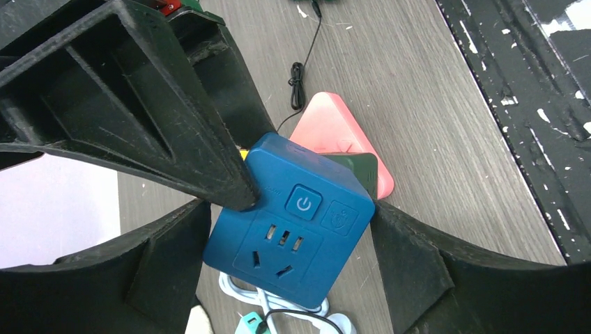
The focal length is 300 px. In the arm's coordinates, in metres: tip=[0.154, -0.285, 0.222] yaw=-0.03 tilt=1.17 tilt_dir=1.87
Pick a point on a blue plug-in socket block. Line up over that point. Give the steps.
Blue plug-in socket block: pixel (281, 243)
Spot straight below the gripper: (290, 204)
Gap right in the image ~ 0.007 m, ignoring height (the point only appears left of the landing spot because of the viewpoint)
Gap up in the image ~ -0.018 m
Image right, in the arm's axes = (cos(yaw), sin(yaw)) = (cos(-0.03), sin(-0.03)) = (1.000, -0.030)
Image up, in the arm's axes = (-sin(yaw), cos(yaw)) = (0.030, 1.000)
Move = gap right * image right + gap up * image up = 0.007 * (1.000, -0.030) + (-0.018) * (0.030, 1.000) = (0.006, -0.018) m
New position = tip + move = (0.154, -0.285) + (0.006, -0.018) = (0.160, -0.303) m
Distance to move = sqrt(0.006**2 + (-0.018)**2) = 0.019 m
Lined up before the move (within 0.02 m)? 0.019 < 0.02, so yes
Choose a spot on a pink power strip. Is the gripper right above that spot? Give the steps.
Pink power strip: pixel (327, 132)
Spot straight below the gripper: (290, 204)
Gap right in the image ~ -0.073 m, ignoring height (the point only appears right of the landing spot because of the viewpoint)
Gap up in the image ~ 0.091 m
Image right, in the arm's axes = (cos(yaw), sin(yaw)) = (cos(-0.03), sin(-0.03)) = (1.000, -0.030)
Image up, in the arm's axes = (-sin(yaw), cos(yaw)) = (0.030, 1.000)
Move = gap right * image right + gap up * image up = -0.073 * (1.000, -0.030) + 0.091 * (0.030, 1.000) = (-0.070, 0.093) m
New position = tip + move = (0.154, -0.285) + (-0.070, 0.093) = (0.084, -0.192) m
Distance to move = sqrt((-0.070)**2 + 0.093**2) = 0.116 m
Lined up (within 0.02 m)? 0.116 >= 0.02, so no
